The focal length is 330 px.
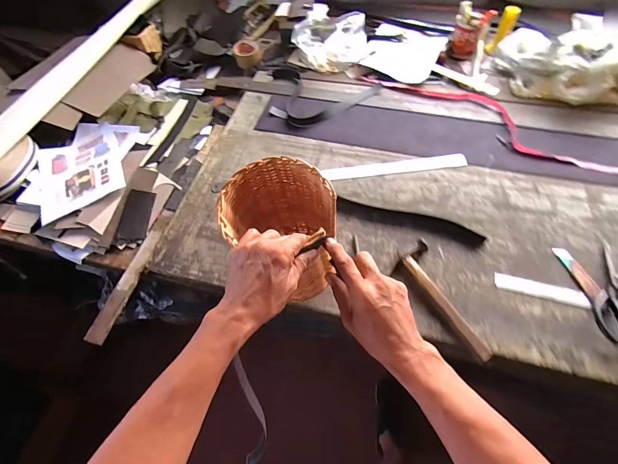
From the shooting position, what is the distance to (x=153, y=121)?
1052 millimetres

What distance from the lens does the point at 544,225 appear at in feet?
2.346

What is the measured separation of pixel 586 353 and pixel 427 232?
347 millimetres

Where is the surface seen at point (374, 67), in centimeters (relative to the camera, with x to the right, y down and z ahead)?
(21.0, -52.6, 105.2)

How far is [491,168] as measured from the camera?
2.662ft

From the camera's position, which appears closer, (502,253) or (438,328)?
(438,328)

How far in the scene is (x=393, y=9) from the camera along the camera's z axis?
1.139 meters

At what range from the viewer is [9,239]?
86.2 centimetres

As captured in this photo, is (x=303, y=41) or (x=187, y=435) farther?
(x=303, y=41)

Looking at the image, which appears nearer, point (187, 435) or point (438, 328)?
point (187, 435)

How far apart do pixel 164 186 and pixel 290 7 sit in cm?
76.4

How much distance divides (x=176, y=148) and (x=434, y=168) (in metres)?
0.717

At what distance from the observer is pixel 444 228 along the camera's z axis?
73.3cm

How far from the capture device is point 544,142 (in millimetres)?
866

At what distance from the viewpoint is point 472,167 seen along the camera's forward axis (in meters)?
0.822

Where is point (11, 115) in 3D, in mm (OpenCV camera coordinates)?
(-877, -344, 978)

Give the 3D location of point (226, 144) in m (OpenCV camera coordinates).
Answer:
(-0.235, -0.250, 0.940)

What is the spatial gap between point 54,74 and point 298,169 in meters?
1.066

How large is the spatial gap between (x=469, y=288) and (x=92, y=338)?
760 mm

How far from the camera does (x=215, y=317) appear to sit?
0.334 metres

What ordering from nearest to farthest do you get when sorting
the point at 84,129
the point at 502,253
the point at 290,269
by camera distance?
1. the point at 290,269
2. the point at 502,253
3. the point at 84,129

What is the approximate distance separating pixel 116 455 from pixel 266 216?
14.94 inches

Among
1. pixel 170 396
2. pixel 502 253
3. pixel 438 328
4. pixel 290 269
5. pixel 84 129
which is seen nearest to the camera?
pixel 170 396
